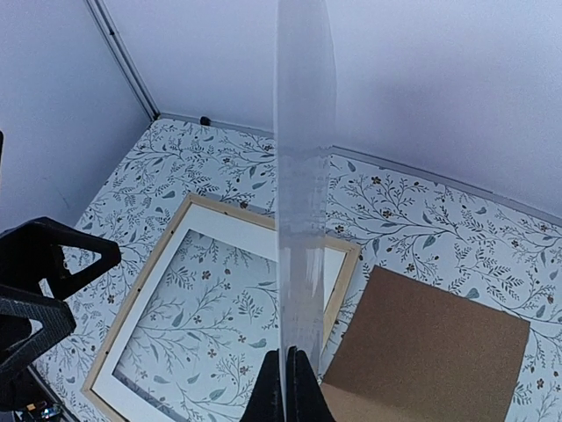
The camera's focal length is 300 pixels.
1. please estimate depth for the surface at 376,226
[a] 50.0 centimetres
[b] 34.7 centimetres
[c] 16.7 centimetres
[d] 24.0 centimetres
[a]
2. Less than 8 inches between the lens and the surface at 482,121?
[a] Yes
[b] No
[b]
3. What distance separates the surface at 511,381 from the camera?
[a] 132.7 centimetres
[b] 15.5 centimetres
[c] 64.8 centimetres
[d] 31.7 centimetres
[d]
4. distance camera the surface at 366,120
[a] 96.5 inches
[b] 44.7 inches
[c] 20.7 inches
[c]
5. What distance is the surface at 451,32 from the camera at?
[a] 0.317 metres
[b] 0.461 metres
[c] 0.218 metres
[a]
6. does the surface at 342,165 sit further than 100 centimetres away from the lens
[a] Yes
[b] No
[b]
